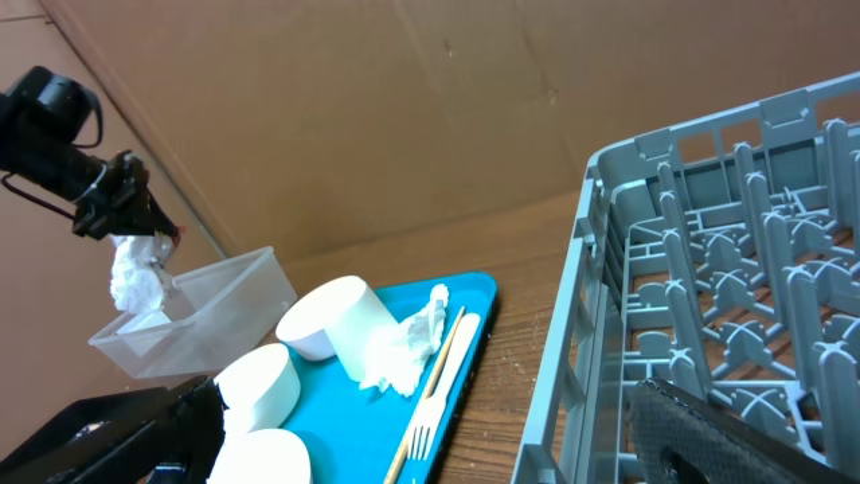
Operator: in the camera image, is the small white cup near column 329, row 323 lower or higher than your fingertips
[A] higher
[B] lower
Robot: [A]
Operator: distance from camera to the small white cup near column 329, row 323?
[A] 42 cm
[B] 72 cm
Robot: [A]
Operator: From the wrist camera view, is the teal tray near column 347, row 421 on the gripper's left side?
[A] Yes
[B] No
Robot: [A]
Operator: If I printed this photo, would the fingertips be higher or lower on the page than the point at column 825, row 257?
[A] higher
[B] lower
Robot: [B]
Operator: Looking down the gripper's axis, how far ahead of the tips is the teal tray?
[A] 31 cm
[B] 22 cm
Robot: [B]
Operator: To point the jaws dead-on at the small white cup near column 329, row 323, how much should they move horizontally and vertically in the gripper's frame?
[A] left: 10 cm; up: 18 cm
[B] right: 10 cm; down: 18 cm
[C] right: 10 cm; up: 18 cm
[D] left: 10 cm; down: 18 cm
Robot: [D]
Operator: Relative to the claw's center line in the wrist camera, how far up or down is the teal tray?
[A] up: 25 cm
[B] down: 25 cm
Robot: [B]
